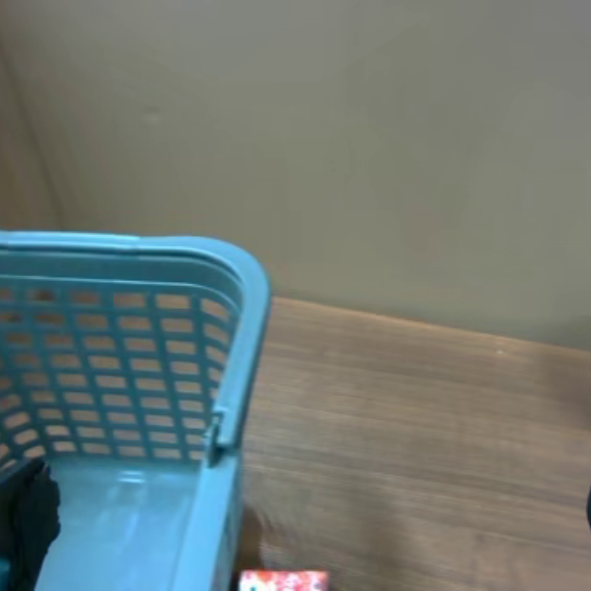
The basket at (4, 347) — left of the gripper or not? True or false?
true
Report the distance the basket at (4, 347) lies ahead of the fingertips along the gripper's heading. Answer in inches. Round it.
approximately 12 in
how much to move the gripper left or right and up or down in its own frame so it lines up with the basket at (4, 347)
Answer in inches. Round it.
10 in to the left, 6 in down
